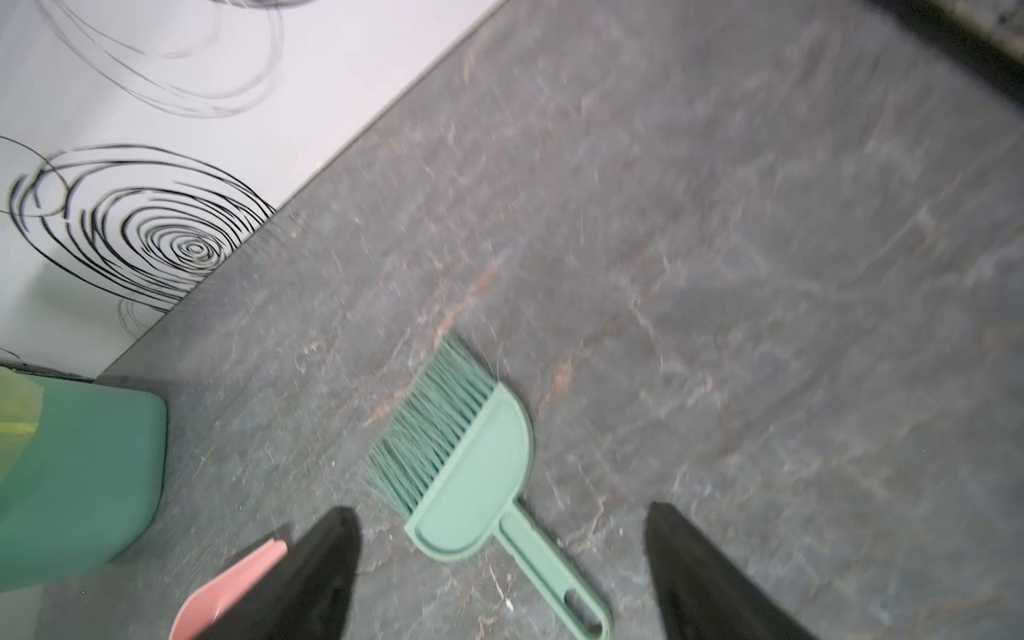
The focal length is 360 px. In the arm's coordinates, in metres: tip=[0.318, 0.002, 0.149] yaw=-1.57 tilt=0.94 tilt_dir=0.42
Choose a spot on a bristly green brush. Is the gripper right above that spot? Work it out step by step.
Bristly green brush: at (449, 458)
Spot straight below the gripper: (612, 489)
Gap right in the picture ≈ -0.113 m
Gap up in the picture ≈ 0.017 m
Picture right, in the arm's axes = (cos(yaw), sin(yaw)) = (cos(-1.57), sin(-1.57)) = (0.001, -1.000)
Picture up, in the arm's axes = (-sin(yaw), cos(yaw)) = (1.000, 0.001)
Move = gap right × picture right + gap up × picture up = -0.113 × (0.001, -1.000) + 0.017 × (1.000, 0.001) = (0.017, 0.113) m
Target = tip + move = (0.318, 0.002) + (0.017, 0.113) = (0.335, 0.115) m
Length of the move = √(0.017² + 0.113²) = 0.114 m
Lined up (within 0.02 m)? 0.114 ≥ 0.02, so no
